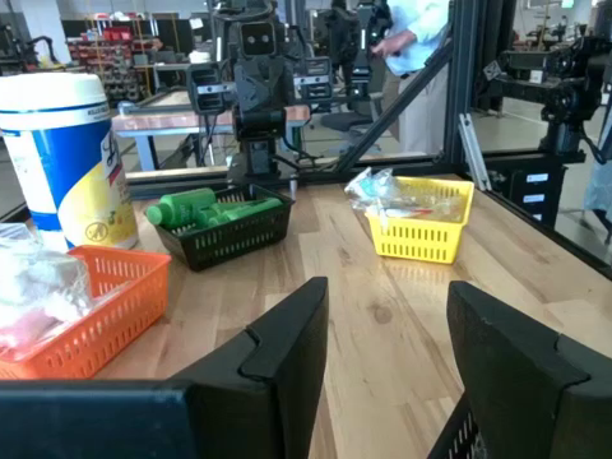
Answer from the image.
1. Tell me if the green bottle at [172, 214] is wider than 25 millimeters.
yes
2. wondering how long the green bottle at [172, 214] is
I need it in millimetres. Roughly is fine. Number only.
83
3. Depth-wise, which is further back, the orange bin or the green bottle at [172, 214]?
green bottle
